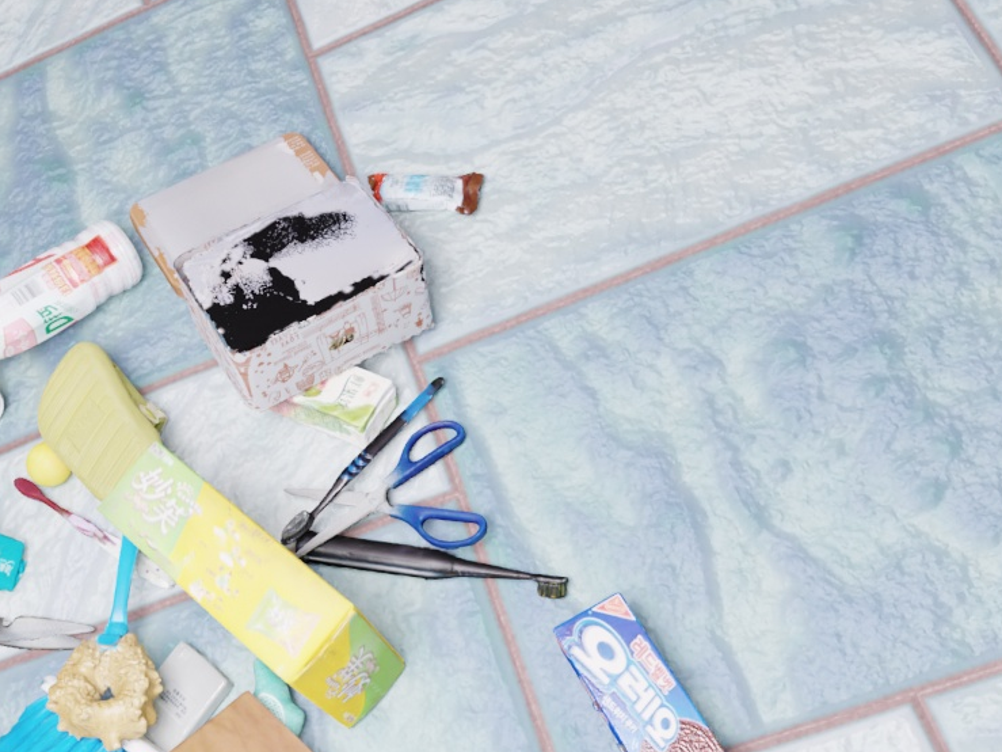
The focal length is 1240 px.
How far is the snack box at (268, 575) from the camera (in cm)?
91.6
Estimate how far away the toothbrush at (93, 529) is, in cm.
106.3
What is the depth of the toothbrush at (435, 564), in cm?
95.0
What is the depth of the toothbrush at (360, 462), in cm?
98.5
